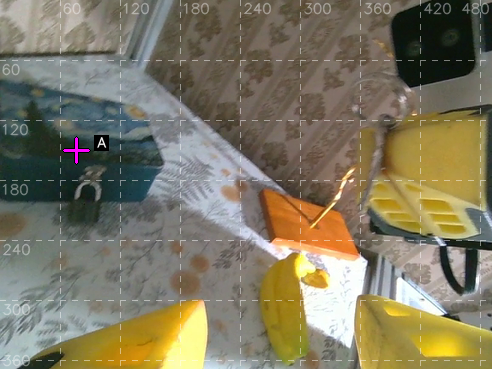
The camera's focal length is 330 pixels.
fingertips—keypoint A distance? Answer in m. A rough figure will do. Around 0.37 meters.
